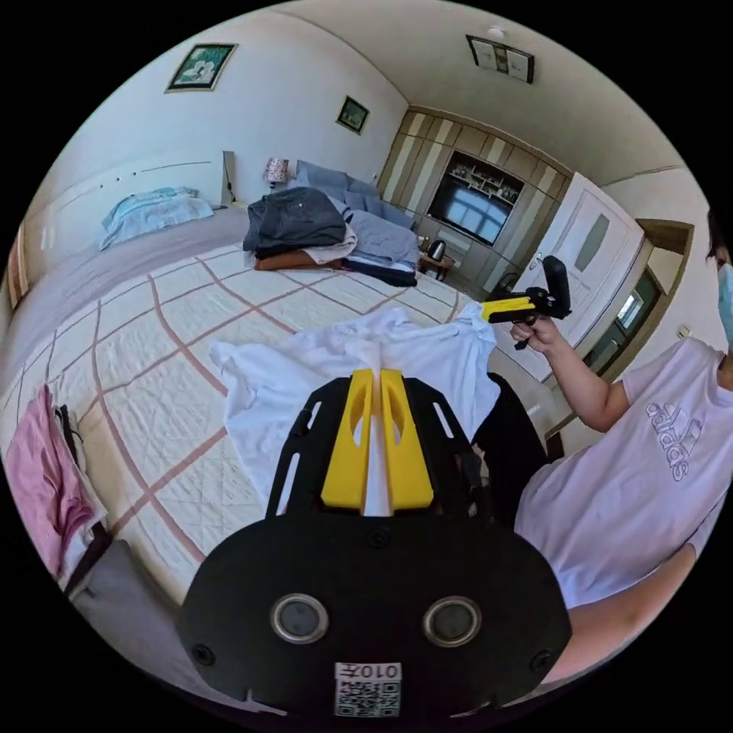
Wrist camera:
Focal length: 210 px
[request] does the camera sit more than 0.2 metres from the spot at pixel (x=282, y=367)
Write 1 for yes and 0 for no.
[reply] 1
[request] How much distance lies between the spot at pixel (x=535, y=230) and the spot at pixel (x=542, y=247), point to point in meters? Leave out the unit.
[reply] 1.754
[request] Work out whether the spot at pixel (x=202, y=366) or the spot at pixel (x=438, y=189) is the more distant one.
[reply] spot at pixel (x=438, y=189)
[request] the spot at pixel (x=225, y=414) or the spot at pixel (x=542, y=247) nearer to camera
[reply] spot at pixel (x=225, y=414)
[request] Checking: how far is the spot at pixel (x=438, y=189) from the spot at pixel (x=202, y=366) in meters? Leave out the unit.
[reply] 4.206
